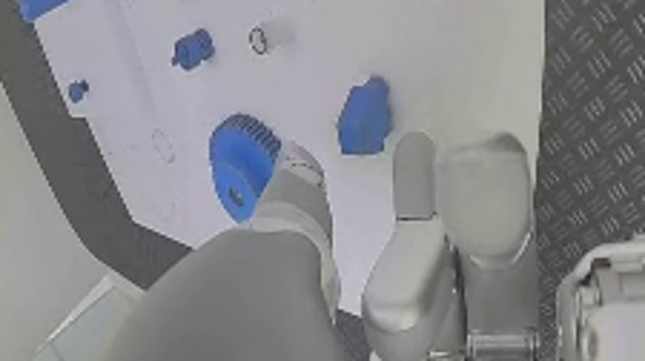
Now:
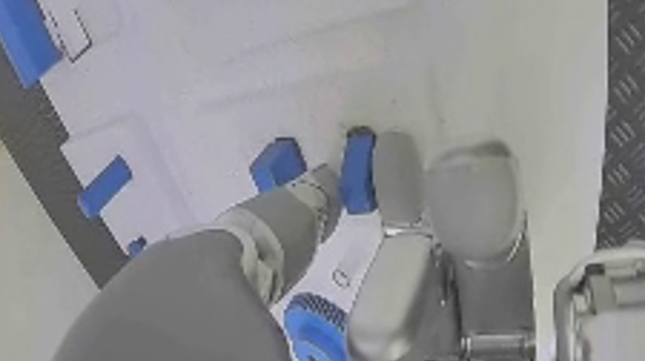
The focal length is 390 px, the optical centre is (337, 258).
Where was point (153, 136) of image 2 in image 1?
out of view
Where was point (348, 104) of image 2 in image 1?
out of view
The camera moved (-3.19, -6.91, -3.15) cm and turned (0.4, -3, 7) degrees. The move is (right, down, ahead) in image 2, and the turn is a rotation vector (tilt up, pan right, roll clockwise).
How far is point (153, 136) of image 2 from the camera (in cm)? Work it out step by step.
Match in image 1: out of view, so can't triangulate
Depth by eye ≈ 20.7 cm
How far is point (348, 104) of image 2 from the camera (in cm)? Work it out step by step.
Match in image 1: out of view, so can't triangulate
Depth by eye ≈ 12.4 cm
